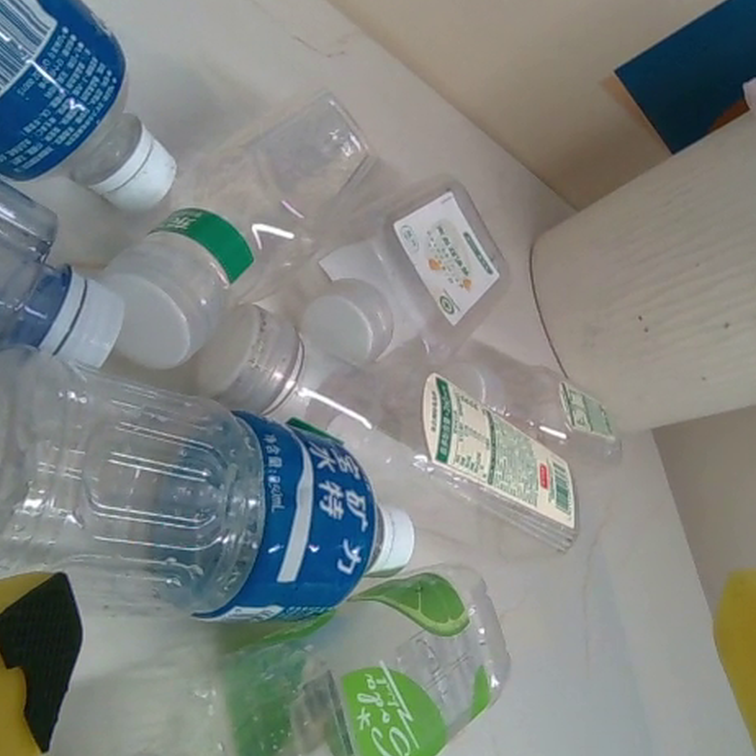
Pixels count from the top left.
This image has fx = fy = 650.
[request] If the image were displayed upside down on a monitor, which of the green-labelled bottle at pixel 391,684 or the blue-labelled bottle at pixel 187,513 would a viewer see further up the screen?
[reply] The green-labelled bottle.
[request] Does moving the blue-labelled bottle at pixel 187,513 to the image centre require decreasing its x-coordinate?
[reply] No.
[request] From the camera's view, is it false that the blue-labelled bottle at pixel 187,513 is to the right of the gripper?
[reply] Yes.
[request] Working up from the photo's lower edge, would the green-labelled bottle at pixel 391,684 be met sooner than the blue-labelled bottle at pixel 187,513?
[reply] Yes.
